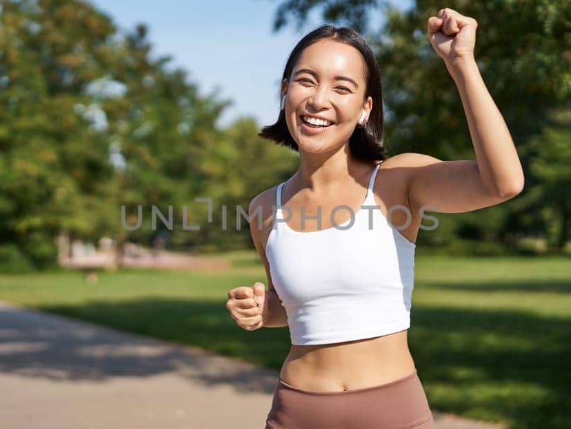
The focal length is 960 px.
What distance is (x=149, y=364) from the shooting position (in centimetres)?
1244

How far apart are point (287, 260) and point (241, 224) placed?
142 cm

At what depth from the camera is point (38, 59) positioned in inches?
1562

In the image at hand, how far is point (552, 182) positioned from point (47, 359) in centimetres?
4582

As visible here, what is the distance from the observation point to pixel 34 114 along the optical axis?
35765mm

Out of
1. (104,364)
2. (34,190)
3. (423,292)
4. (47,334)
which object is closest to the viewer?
(104,364)

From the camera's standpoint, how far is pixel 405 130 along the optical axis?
10.9 m

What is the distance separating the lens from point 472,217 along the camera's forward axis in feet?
214

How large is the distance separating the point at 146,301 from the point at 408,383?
22618mm

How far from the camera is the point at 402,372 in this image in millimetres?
2301

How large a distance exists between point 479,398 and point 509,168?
790cm

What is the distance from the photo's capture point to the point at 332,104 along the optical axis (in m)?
2.27

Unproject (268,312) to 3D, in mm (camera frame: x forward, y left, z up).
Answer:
(2494, 44, -253)

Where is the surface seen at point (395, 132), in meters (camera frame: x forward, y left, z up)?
(10.75, -1.22, 0.91)

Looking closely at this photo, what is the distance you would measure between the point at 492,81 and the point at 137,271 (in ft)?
123

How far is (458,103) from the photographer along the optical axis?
10.4 m

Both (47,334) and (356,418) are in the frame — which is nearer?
(356,418)

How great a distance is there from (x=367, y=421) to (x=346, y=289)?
32cm

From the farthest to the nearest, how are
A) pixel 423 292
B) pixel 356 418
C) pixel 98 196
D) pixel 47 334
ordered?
pixel 98 196 → pixel 423 292 → pixel 47 334 → pixel 356 418

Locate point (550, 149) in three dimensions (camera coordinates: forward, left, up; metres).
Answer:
(53.47, -14.66, 3.59)

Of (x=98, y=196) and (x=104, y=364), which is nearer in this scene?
(x=104, y=364)

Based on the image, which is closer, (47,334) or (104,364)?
(104,364)

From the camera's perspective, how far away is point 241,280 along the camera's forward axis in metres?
33.9
